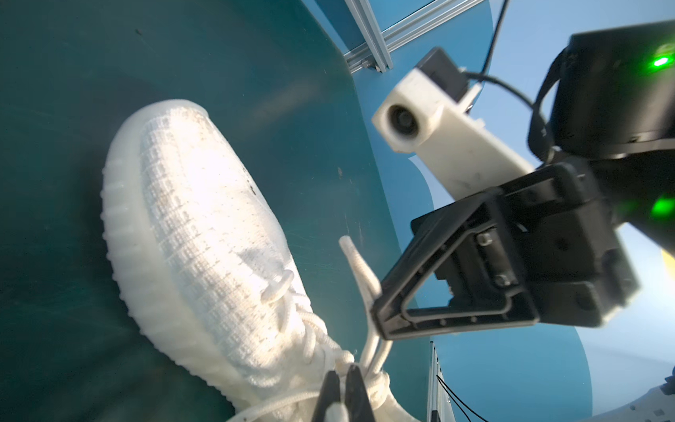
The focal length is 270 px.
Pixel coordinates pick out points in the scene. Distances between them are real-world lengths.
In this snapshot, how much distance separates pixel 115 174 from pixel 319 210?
19.8 cm

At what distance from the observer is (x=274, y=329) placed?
0.117 m

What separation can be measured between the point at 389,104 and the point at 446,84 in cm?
2.9

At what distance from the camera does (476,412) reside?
682 mm

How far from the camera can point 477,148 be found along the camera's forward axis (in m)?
0.133

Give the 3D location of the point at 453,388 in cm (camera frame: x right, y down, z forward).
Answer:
(31.2, 44.6, 69.2)

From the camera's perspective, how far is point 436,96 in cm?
12.8

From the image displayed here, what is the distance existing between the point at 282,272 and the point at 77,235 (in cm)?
7.8

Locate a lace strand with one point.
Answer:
(333,415)

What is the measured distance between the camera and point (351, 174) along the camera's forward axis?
16.96 inches

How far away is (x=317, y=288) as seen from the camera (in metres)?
0.237

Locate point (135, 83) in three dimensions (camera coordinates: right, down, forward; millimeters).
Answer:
(-100, -58, 135)

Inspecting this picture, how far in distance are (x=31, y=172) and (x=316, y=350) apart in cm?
12.6

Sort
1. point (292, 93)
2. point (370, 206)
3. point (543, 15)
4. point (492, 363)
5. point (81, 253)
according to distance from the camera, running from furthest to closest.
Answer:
point (492, 363) > point (543, 15) > point (370, 206) > point (292, 93) > point (81, 253)

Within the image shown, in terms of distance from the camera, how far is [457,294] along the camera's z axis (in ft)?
0.453

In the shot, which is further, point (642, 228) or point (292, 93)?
point (292, 93)

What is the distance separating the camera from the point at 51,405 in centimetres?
7.9

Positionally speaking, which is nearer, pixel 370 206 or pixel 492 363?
pixel 370 206
